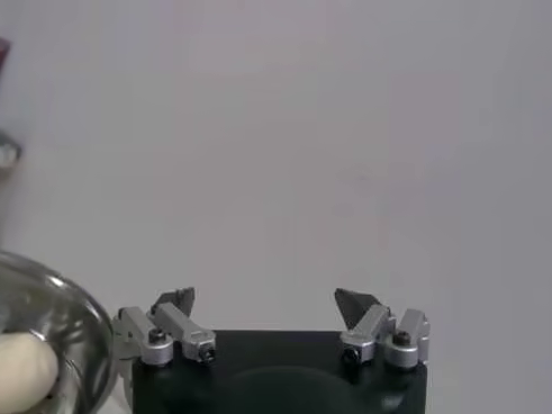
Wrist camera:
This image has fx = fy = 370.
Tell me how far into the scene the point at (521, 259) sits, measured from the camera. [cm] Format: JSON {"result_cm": 36}
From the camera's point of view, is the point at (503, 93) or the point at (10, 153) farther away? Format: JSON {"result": "point at (10, 153)"}
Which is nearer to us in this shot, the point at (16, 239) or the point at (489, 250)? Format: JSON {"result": "point at (489, 250)"}
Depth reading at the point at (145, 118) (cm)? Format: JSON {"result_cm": 63}
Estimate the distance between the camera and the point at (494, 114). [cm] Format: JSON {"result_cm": 39}
